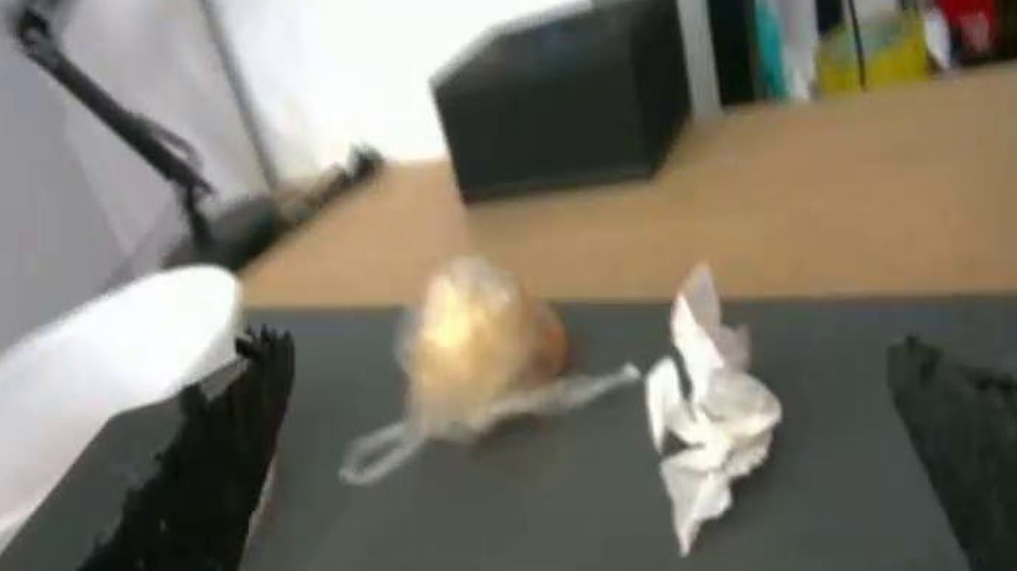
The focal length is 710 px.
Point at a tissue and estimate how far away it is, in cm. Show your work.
Location: (722, 419)
Edges: (648, 421), (769, 391)
Size in pixels = √((769 − 648)² + (421 − 391)²) = 125 px
Physical size ≈ 5.6 cm
Distance from the camera = focal length × physical size / size in pixels = 710 × 5.6 / 125 = 31.8 cm
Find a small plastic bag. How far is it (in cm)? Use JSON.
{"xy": [483, 349], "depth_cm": 39.2}
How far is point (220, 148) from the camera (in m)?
1.016
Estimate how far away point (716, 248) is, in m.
0.474
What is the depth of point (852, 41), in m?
0.910
